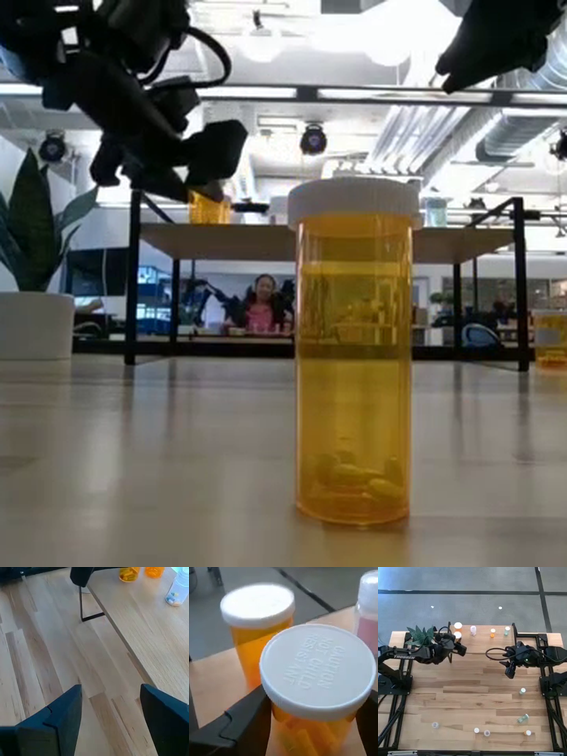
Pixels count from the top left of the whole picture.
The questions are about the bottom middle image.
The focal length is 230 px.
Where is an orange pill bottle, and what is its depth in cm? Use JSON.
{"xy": [315, 697], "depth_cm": 7.8}
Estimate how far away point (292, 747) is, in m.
0.109
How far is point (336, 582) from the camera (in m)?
2.651
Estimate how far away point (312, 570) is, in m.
2.964
